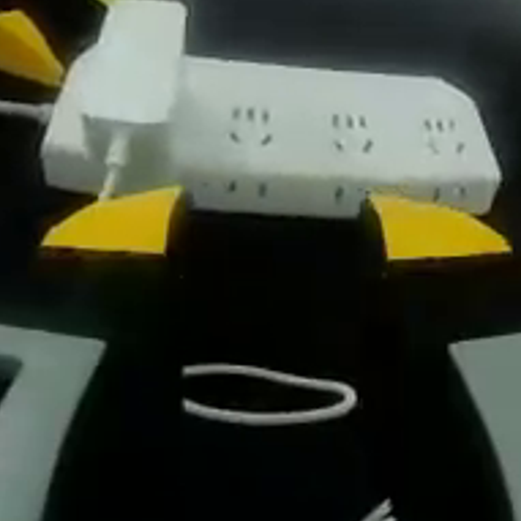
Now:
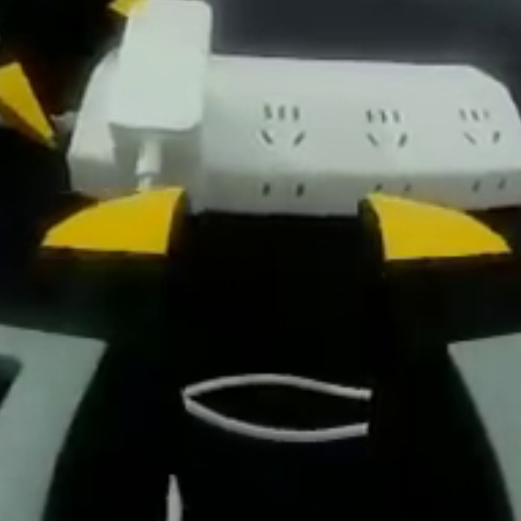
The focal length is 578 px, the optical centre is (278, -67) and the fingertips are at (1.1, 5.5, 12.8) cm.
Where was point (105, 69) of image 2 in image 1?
[82, 63]
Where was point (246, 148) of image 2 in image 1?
[215, 147]
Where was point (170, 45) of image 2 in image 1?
[144, 43]
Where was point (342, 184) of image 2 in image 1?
[305, 185]
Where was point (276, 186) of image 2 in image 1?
[241, 185]
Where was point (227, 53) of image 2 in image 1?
[199, 54]
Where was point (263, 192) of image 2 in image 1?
[228, 190]
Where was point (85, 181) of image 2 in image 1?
[58, 172]
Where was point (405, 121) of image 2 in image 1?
[370, 127]
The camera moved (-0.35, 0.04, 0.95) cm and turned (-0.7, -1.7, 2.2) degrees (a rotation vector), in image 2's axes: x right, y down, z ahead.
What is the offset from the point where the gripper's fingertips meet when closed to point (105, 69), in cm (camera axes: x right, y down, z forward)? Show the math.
Same point in image 1: (82, 63)
Lens distortion: too large to triangulate
Estimated depth ≈ 25.1 cm
Right of the camera ≈ -8.0 cm
Down from the camera ≈ 6.2 cm
Offset = (right, down, depth) - fingertips = (-8.0, 6.2, 25.1) - (1.1, 5.5, 12.8) = (-9.1, 0.7, 12.3) cm
Between the fingers? no
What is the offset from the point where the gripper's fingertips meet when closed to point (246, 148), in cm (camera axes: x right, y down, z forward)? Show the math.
Same point in image 1: (215, 147)
Lens distortion: too large to triangulate
Estimated depth ≈ 21.7 cm
Right of the camera ≈ -1.3 cm
Down from the camera ≈ 8.5 cm
Offset = (right, down, depth) - fingertips = (-1.3, 8.5, 21.7) - (1.1, 5.5, 12.8) = (-2.4, 3.0, 8.9) cm
Between the fingers? no
